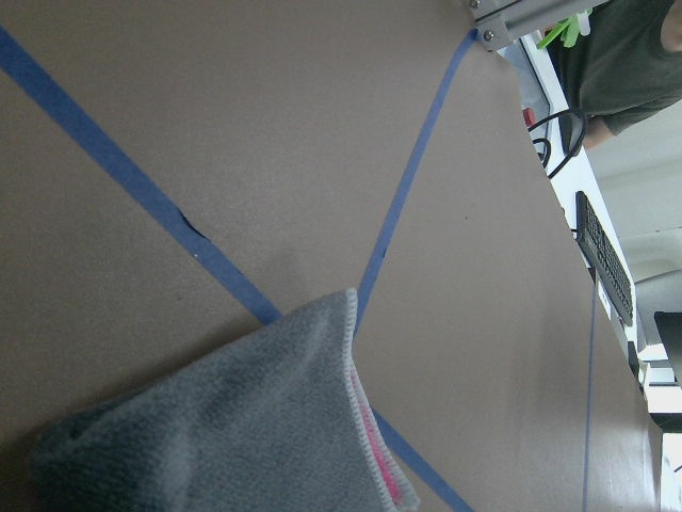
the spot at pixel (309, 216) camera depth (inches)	9.4
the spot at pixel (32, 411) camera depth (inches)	5.4
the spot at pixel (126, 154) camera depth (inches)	6.7
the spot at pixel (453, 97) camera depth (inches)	15.6
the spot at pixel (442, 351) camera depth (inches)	12.6
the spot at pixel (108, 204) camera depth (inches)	6.4
